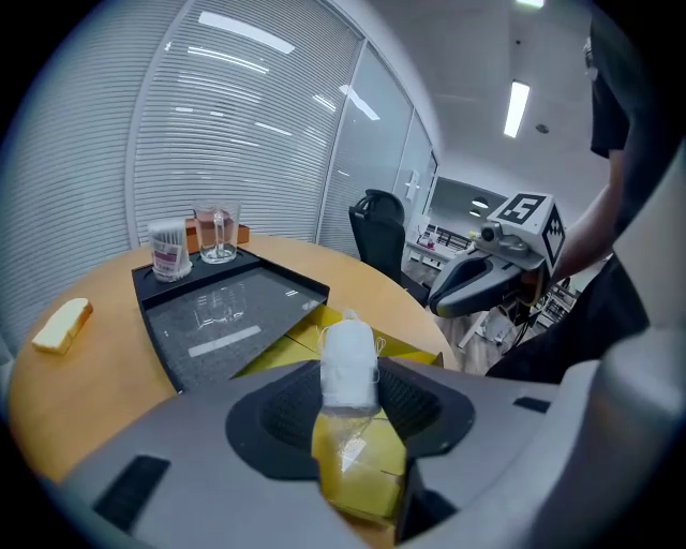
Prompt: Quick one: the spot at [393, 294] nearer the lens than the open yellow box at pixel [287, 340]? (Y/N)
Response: N

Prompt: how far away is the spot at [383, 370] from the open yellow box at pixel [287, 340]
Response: 16.5 cm

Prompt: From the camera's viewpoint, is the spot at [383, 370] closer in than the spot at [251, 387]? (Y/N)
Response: N

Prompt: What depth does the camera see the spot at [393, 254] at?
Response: 75.7 cm

